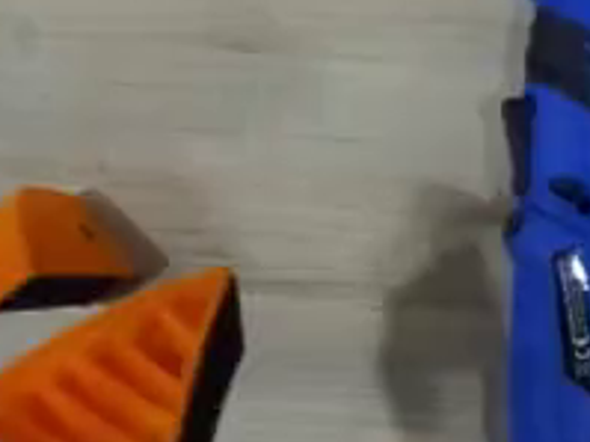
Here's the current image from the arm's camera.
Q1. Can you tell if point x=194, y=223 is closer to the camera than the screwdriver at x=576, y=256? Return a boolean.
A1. False

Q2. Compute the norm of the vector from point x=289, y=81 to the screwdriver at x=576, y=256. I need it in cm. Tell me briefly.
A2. About 13.2 centimetres, straight-line.

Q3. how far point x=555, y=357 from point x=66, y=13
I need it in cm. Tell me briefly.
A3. Estimated: 22.7 centimetres.

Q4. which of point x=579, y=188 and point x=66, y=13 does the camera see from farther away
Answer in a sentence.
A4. Point x=66, y=13 is deeper.

